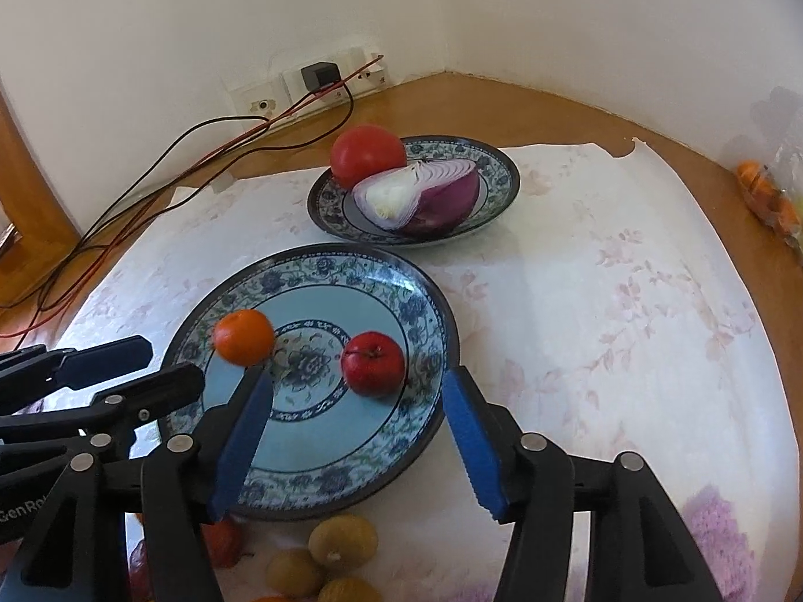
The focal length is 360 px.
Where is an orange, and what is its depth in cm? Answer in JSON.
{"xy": [244, 335], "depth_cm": 18.5}
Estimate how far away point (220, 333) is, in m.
0.19
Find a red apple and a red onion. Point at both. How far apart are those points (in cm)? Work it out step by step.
Red apple: pixel (373, 358), depth ≈ 15.5 cm
Red onion: pixel (421, 199), depth ≈ 19.6 cm
Difference across the image ≈ 8.6 cm
Depth difference = 19.6 - 15.5 = 4.1 cm
Total distance = sqrt(difference across the image^2 + depth difference^2) = sqrt(8.6^2 + 4.1^2) = 9.5 cm
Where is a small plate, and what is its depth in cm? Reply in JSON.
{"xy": [334, 212], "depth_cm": 28.9}
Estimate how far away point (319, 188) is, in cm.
30.6
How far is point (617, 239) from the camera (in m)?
0.20
